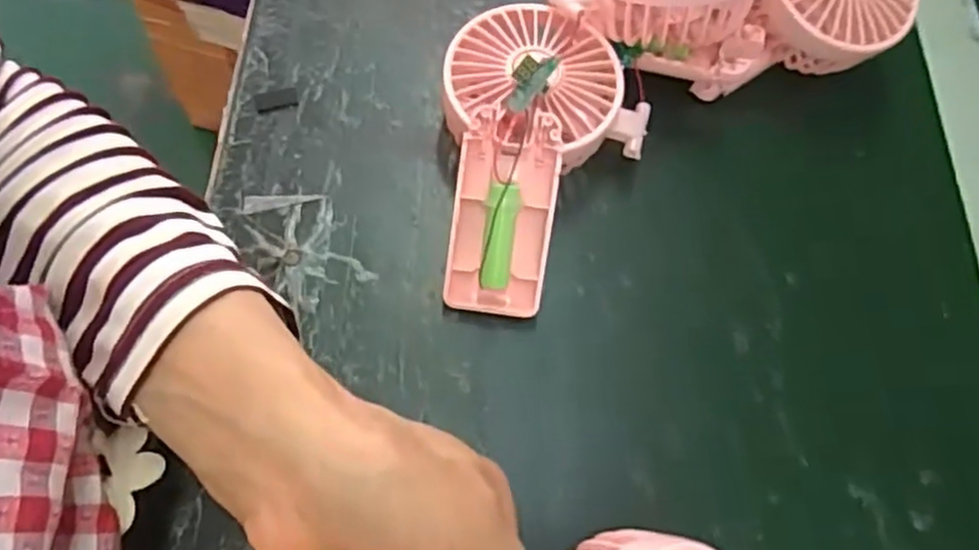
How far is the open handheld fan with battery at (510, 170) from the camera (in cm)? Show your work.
Endpoints: (530, 4), (530, 318)
Actual size ~ 15.5 cm
Apparent size = 318 - 4 = 314 px
Focal length ~ 690 px
Depth = focal length * actual size / apparent size = 690 * 15.5 / 314 = 34.1 cm
